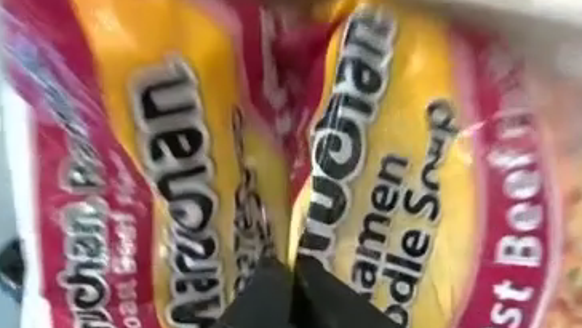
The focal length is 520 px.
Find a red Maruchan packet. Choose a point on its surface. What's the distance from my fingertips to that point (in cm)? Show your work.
Where the fingertips would meet: pixel (297, 283), depth: about 11.0 cm
Red Maruchan packet: pixel (141, 68), depth: about 10.8 cm
Forward = object depth - fingertip depth = 10.8 - 11.0 = -0.2 cm
Right of the fingertips: about -3.3 cm
Down from the fingertips: about -4.5 cm
Distance = sqrt(forward^2 + right^2 + down^2) = sqrt((-0.2)^2 + (-3.3)^2 + (-4.5)^2) = 5.6 cm
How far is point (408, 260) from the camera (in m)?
0.120
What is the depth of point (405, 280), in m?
0.120
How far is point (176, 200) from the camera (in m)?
0.116
